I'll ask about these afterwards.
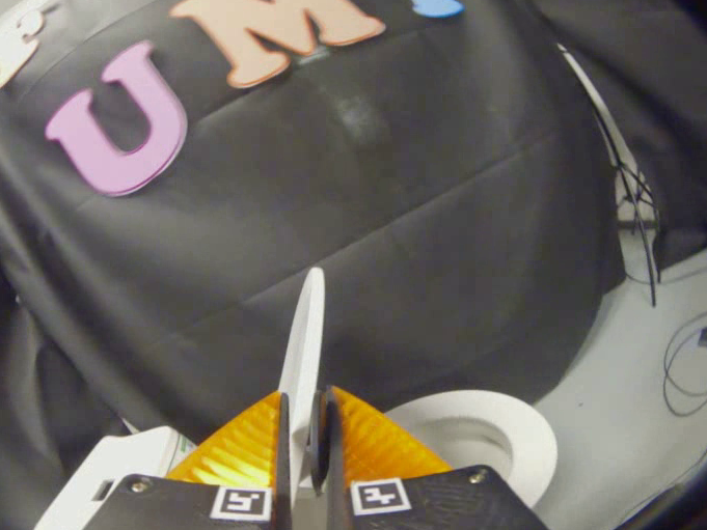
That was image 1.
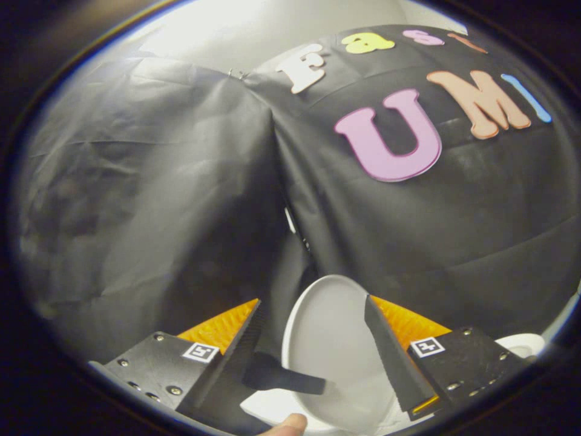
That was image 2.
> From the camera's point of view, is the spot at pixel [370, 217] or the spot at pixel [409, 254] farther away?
the spot at pixel [370, 217]
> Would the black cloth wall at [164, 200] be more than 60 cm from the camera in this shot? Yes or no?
no
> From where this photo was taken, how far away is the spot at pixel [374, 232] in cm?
60.6 cm
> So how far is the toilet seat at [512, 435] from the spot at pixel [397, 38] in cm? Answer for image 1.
78.2 cm
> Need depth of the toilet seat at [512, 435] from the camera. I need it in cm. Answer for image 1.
30.2 cm
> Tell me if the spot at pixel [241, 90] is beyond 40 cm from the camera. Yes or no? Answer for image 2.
yes
